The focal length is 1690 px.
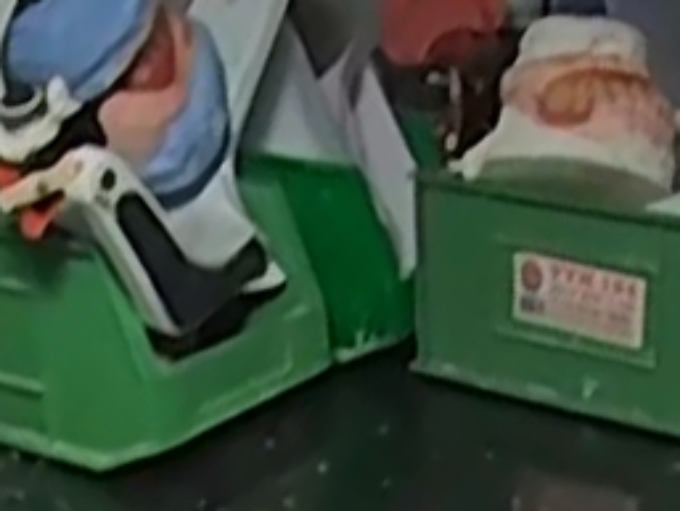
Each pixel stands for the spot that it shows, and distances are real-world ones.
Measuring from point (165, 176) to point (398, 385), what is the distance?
0.132 m

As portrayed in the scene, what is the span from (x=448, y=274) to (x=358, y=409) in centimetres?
6.5

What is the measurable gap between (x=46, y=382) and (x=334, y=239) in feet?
0.433

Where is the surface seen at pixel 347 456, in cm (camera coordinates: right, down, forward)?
(0.3, 7.4, 62.6)

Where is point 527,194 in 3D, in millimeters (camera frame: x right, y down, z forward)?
(72, -23, 644)

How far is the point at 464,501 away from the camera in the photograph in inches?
25.14

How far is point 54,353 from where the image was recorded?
2.013 feet

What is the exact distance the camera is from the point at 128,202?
1.809 feet

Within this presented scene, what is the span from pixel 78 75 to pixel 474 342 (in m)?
0.194

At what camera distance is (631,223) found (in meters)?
0.618

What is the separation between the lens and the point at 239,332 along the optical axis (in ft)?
2.191

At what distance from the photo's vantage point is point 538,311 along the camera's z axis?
65.6 centimetres

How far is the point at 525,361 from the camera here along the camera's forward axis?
66.3 centimetres

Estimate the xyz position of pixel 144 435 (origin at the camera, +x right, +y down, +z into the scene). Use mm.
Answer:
(-68, 63, 599)

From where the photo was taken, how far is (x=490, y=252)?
0.663 metres

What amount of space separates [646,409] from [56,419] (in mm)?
218

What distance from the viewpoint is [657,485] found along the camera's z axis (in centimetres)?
62.1
